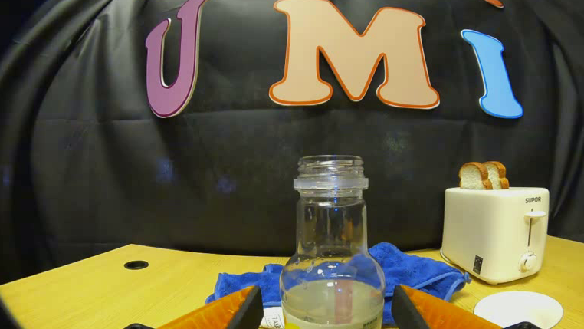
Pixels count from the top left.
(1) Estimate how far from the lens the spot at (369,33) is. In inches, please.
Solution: approx. 17.4 inches
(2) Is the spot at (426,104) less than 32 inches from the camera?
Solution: yes
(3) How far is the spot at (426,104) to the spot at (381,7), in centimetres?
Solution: approx. 30.4 centimetres
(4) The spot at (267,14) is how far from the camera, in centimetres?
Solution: approx. 47.3 centimetres
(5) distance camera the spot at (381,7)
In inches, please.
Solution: approx. 17.8 inches
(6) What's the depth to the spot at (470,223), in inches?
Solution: approx. 12.0 inches
